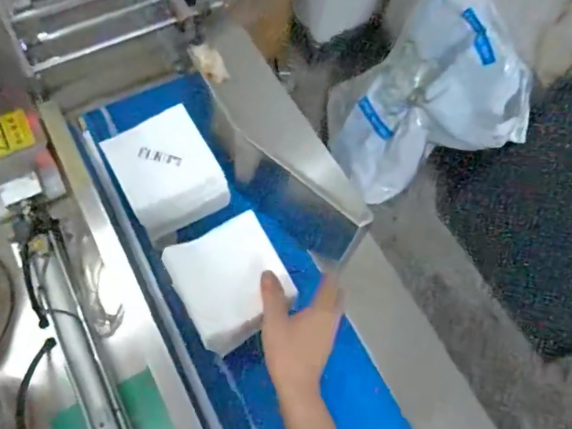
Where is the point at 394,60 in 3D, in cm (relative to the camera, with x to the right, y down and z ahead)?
(28.9, -41.2, 135.5)

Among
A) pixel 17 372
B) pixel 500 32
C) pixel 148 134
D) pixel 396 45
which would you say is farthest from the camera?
pixel 396 45

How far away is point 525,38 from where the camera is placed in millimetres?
1121

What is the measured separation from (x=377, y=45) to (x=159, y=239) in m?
0.988

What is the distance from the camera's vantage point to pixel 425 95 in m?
1.323

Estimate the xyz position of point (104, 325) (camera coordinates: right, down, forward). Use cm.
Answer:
(-21.9, 13.5, 59.4)

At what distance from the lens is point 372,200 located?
4.843ft

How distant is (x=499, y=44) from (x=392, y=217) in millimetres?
550

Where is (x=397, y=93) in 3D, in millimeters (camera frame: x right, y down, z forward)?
(301, -327, 1362)

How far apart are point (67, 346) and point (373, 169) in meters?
1.024

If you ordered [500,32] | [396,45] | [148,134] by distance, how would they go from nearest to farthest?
[148,134]
[500,32]
[396,45]

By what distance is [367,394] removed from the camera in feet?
2.015

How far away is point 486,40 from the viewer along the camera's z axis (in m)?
1.181

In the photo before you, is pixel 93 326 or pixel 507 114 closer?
pixel 93 326

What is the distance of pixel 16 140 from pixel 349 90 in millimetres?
1027

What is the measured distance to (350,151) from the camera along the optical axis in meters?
1.459

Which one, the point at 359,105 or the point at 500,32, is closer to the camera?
the point at 500,32

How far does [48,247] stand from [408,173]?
42.90 inches

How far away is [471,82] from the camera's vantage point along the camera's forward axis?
123.0 cm

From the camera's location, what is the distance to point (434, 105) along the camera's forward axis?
131.5 cm

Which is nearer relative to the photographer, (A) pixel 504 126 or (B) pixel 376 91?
(A) pixel 504 126

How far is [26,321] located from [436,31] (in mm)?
1130

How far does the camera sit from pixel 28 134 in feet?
2.080
